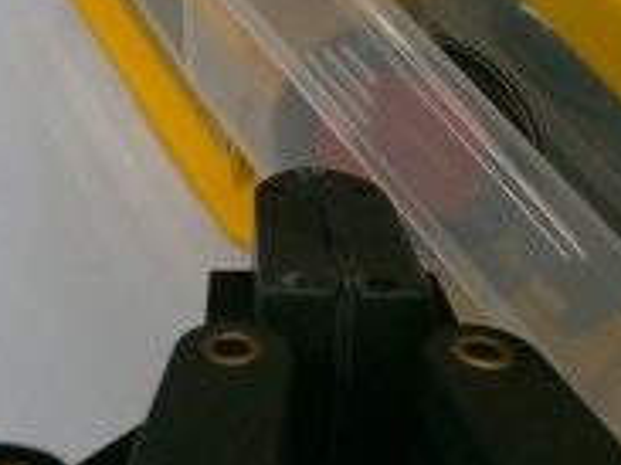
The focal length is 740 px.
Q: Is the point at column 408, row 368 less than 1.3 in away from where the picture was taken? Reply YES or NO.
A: NO
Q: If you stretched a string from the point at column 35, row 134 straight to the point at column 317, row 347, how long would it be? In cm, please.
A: 25.9 cm
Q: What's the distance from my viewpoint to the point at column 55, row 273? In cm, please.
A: 28.6 cm
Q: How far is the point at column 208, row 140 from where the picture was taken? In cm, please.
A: 28.6 cm
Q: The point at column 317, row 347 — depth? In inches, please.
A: 3.2 in
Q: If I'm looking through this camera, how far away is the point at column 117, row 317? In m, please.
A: 0.282 m
